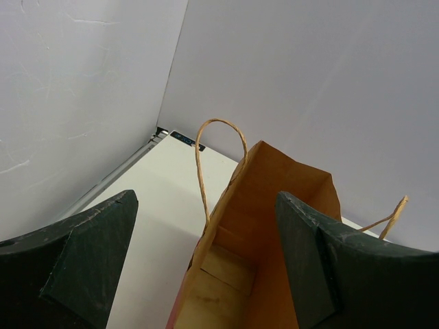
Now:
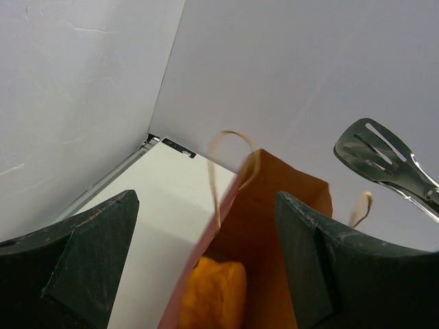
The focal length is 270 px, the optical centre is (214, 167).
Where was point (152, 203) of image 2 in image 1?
[160, 197]
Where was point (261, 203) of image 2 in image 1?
[270, 197]
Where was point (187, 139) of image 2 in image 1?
[196, 132]
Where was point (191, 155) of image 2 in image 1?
[200, 148]
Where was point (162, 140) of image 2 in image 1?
[171, 134]
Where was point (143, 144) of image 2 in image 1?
[151, 137]
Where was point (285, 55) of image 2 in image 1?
[296, 42]
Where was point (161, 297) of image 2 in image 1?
[168, 292]
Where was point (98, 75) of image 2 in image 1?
[101, 68]
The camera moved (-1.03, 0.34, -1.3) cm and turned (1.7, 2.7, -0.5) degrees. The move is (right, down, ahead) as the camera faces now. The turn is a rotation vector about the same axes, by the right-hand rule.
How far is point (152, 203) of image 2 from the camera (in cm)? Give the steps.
Same point in image 1: (160, 197)
Lens distortion: small
Corrected for the turn = (160, 197) rotated by (-1.7, -2.7, 0.5) degrees = (146, 205)
Shift in x = 146 − 152 = -6 px, too small to triangulate
Estimated depth ≈ 61.3 cm
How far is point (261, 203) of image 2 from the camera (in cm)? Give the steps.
Same point in image 1: (270, 197)
Lens distortion: small
Corrected for the turn = (270, 197) rotated by (-1.7, -2.7, 0.5) degrees = (257, 205)
Shift in x = 257 − 261 = -4 px, too small to triangulate
Estimated depth ≈ 45.7 cm
